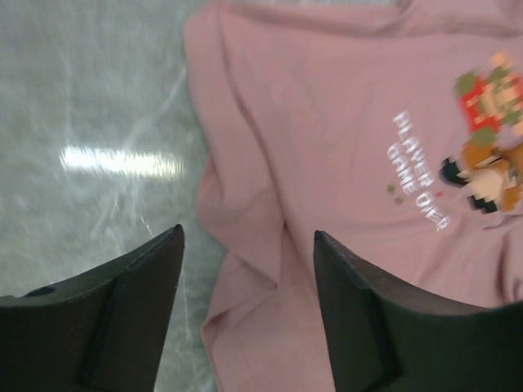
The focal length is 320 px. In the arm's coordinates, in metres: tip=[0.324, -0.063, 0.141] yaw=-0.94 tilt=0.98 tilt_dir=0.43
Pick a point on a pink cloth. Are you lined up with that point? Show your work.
Pink cloth: pixel (362, 124)
Where the gripper would land, going straight down: (212, 228)
Error right in the image ≈ 0.143 m
Error up in the image ≈ 0.100 m
Image right, in the arm's axes = (cos(yaw), sin(yaw)) = (cos(-0.94), sin(-0.94)) = (0.590, -0.808)
Image up, in the arm's axes = (-sin(yaw), cos(yaw)) = (0.808, 0.590)
Move = error right × image right + error up × image up = 0.143 × (0.590, -0.808) + 0.100 × (0.808, 0.590) = (0.165, -0.057) m
New position = tip + move = (0.324, -0.063) + (0.165, -0.057) = (0.489, -0.120) m
Distance to move = √(0.165² + (-0.057)²) = 0.175 m
Lined up (within 0.02 m)? 0.175 ≥ 0.02, so no
